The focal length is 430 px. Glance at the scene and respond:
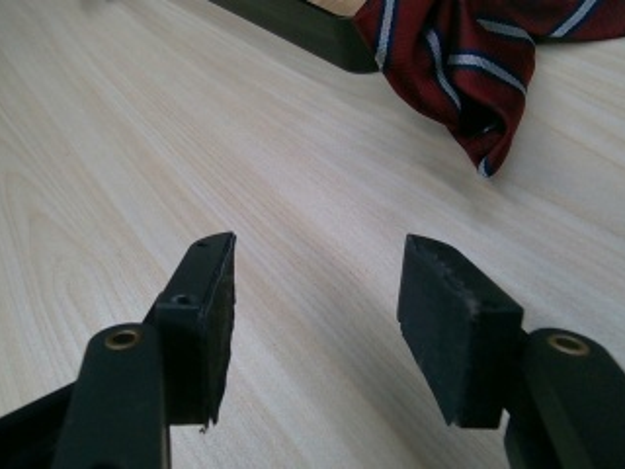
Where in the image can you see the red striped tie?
(487, 59)

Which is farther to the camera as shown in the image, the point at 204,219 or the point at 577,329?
the point at 204,219

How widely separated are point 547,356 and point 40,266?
0.204 meters

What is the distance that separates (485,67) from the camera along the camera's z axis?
14.2 cm

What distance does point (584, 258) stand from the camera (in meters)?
0.142

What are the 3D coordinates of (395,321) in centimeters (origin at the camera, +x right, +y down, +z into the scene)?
(2.8, 2.9, 14.5)

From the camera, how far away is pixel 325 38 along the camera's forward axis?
0.195 meters

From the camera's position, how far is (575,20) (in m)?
0.174

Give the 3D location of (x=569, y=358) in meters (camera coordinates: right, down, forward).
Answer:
(0.039, 0.019, 0.067)

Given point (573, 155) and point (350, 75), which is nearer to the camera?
point (573, 155)

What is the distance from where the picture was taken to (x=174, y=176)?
196 millimetres

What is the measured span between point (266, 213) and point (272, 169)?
0.074 feet

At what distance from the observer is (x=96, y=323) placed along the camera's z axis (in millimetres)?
169

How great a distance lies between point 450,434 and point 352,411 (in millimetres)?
29

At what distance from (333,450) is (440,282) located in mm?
76

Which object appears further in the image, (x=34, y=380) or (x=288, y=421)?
(x=34, y=380)

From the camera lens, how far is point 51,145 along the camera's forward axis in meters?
0.228

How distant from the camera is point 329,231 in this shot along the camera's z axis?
166mm
